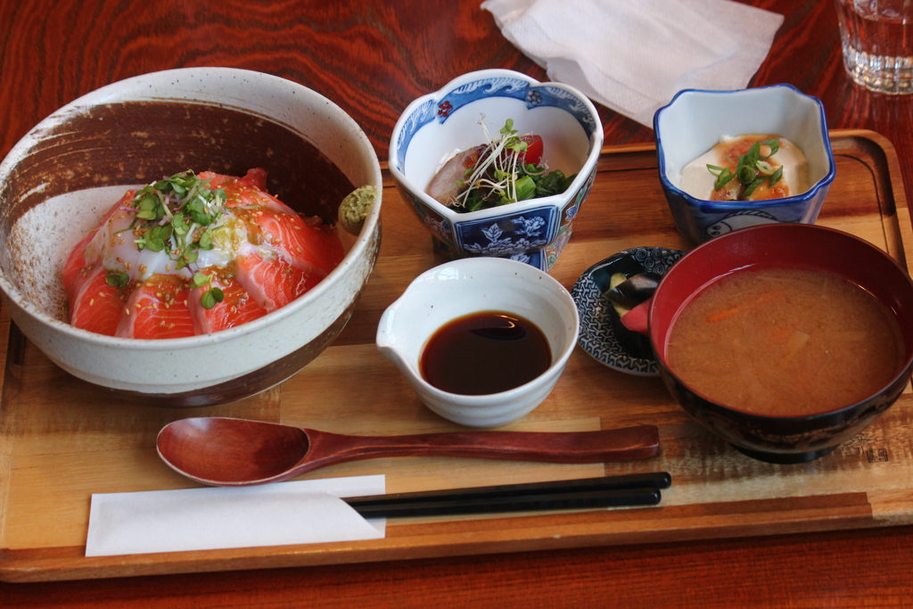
Q: Planning a pinch grasp: is the blue and white patterned bowl at pixel (463, 131) narrower than the 70 mm finger gap? Return a boolean.
A: false
Q: Planning a pinch grasp: is the black chopstick at pixel (520, 497) narrower than the 20 mm finger gap? Return a boolean.
A: true
Q: How long is the green vegetable side dish at pixel (497, 174) at its longest point? (in millimetres)
A: 66 mm
Q: How far is the green vegetable side dish at pixel (497, 174) from me, looking through this camera? (in millimetres)
A: 503 mm
